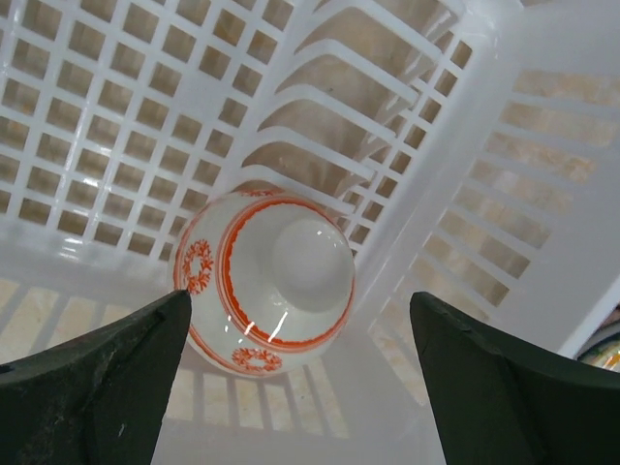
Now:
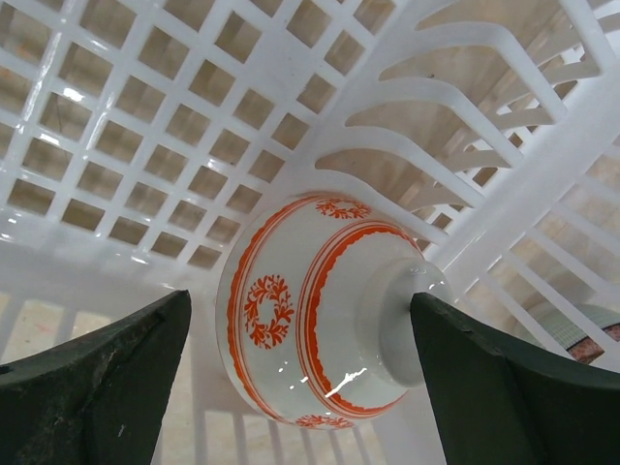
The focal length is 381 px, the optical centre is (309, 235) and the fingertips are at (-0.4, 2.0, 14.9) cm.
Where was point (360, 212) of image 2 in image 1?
[272, 192]
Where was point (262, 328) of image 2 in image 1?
[193, 279]
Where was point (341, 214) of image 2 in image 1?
[255, 194]
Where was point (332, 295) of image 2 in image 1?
[242, 247]
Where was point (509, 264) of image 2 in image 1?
[440, 238]
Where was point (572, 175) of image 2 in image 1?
[473, 152]
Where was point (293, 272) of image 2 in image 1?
[213, 235]
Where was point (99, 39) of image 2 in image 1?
[70, 93]
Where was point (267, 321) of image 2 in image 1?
[196, 272]
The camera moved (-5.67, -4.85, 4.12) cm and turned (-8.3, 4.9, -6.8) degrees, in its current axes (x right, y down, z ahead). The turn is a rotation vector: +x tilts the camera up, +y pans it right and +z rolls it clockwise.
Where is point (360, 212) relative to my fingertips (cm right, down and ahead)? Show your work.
Match in image 1: (272, 192)
Lens distortion: small
With the camera's turn undone = (272, 192) rotated by (8.3, -4.9, 6.8) degrees = (246, 128)
Disparity in x = 246 - 360 = -114 px
Pixels from centre = 246 - 309 = -63 px
Depth = (focal length · move right - pixels from centre · move ahead) / disparity = (381 · (-5.67) - (-63) · 4.12) / (-114) = (-2160.27 - (-259.56)) / (-114) = -1900.71 / (-114) = 16.7 cm
Right of the camera = (x - centre x) · depth / focal length = (360 - 309) · 16.7 / 381 = 2.2 cm
Down from the camera = (y - centre y) · depth / focal length = (212 - 235) · 16.7 / 381 = -1.0 cm
Offset = (right, down, depth) - fingertips = (2.2, -1.0, 16.7) - (-0.4, 2.0, 14.9) = (2.6, -3.0, 1.8) cm
Would closing now pinch that exact spot? no
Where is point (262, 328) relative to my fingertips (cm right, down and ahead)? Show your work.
Match in image 1: (193, 279)
Lens distortion: small
With the camera's turn undone = (193, 279) rotated by (8.3, -4.9, 6.8) degrees = (156, 208)
Disparity in y = 208 - 328 = -120 px
Pixels from centre = 208 - 235 = -27 px
Depth = (focal length · move down - pixels from centre · move ahead) / disparity = (381 · (-4.85) - (-27) · 4.12) / (-120) = (-1847.85 - (-111.24)) / (-120) = -1736.61 / (-120) = 14.5 cm
Right of the camera = (x - centre x) · depth / focal length = (262 - 309) · 14.5 / 381 = -1.8 cm
Down from the camera = (y - centre y) · depth / focal length = (328 - 235) · 14.5 / 381 = 3.5 cm
Offset = (right, down, depth) - fingertips = (-1.8, 3.5, 14.5) - (-0.4, 2.0, 14.9) = (-1.4, 1.5, -0.4) cm
Would closing now pinch that exact spot? yes
